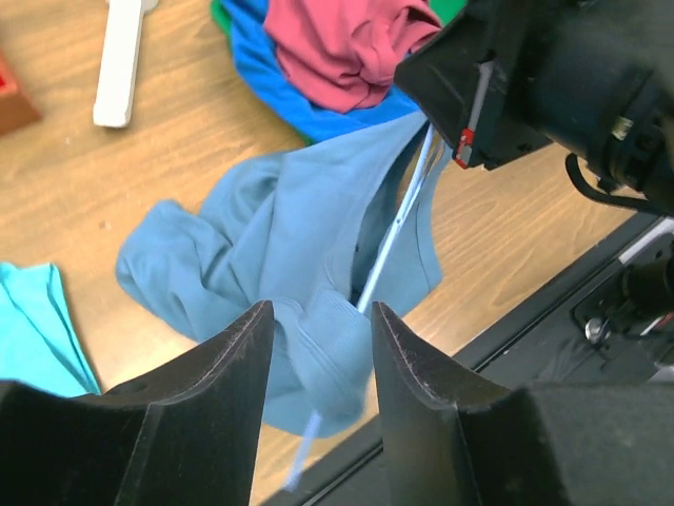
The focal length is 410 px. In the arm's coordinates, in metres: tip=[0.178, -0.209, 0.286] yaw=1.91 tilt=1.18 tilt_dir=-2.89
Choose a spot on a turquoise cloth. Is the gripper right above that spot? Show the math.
Turquoise cloth: at (43, 357)
Spot straight below the gripper: (278, 357)
Offset right in the picture ≈ -0.200 m
Offset up in the picture ≈ -0.004 m
Picture right, in the arm's axes = (cos(yaw), sin(yaw)) = (cos(1.91), sin(1.91)) = (-0.333, 0.943)
Picture up, in the arm's axes = (-sin(yaw), cos(yaw)) = (-0.943, -0.333)
Move = offset right × picture right + offset up × picture up = -0.200 × (-0.333, 0.943) + (-0.004) × (-0.943, -0.333) = (0.070, -0.187) m
Target = tip + move = (0.178, -0.209) + (0.070, -0.187) = (0.248, -0.396) m
Distance to move = √(0.070² + (-0.187)²) = 0.200 m
Lined up (within 0.02 m)? 0.200 ≥ 0.02, so no
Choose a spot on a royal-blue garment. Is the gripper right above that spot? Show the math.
Royal-blue garment: at (254, 50)
Spot straight below the gripper: (278, 357)
Offset right in the picture ≈ -0.040 m
Offset up in the picture ≈ 0.278 m
Picture right, in the arm's axes = (cos(yaw), sin(yaw)) = (cos(1.91), sin(1.91)) = (-0.333, 0.943)
Picture up, in the arm's axes = (-sin(yaw), cos(yaw)) = (-0.943, -0.333)
Move = offset right × picture right + offset up × picture up = -0.040 × (-0.333, 0.943) + 0.278 × (-0.943, -0.333) = (-0.249, -0.130) m
Target = tip + move = (0.178, -0.209) + (-0.249, -0.130) = (-0.071, -0.339) m
Distance to move = √((-0.249)² + (-0.130)²) = 0.281 m
Lined up (within 0.02 m)? 0.281 ≥ 0.02, so no
